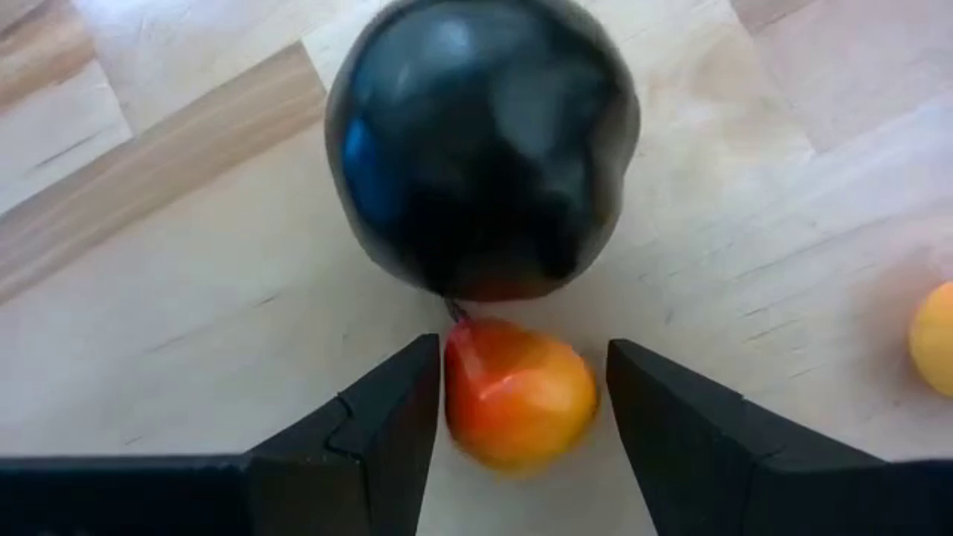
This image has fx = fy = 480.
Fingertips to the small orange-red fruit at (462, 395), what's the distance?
Roughly 2.0 cm.
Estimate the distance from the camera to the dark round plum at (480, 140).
About 6.9 cm from the camera.
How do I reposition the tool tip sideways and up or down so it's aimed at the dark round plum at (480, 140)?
Just 1.0 cm left and 4.9 cm up.
